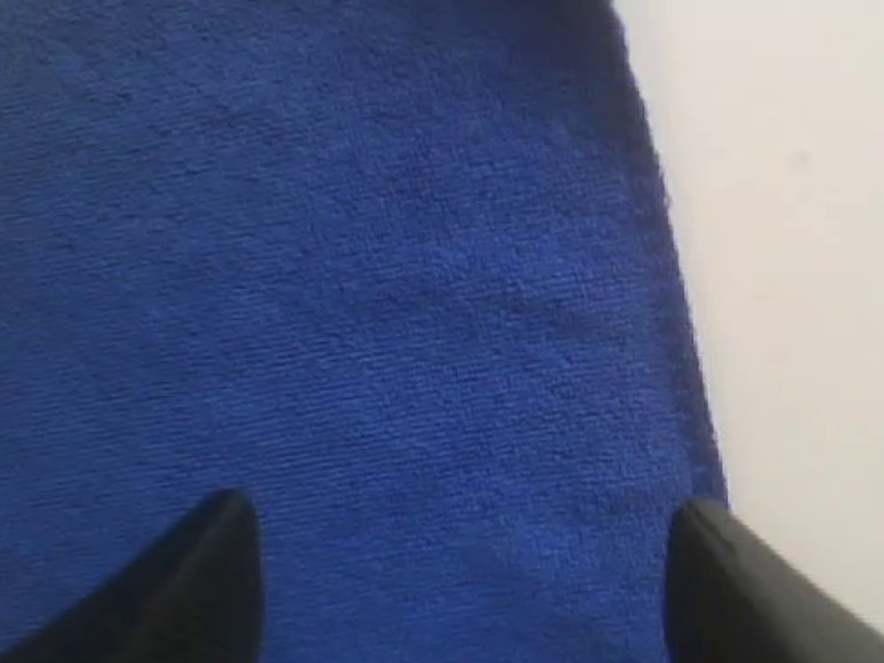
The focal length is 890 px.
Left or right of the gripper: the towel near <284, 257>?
left
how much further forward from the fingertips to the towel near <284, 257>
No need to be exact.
approximately 6 cm
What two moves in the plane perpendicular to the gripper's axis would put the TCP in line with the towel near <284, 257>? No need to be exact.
left: 3 cm and up: 3 cm
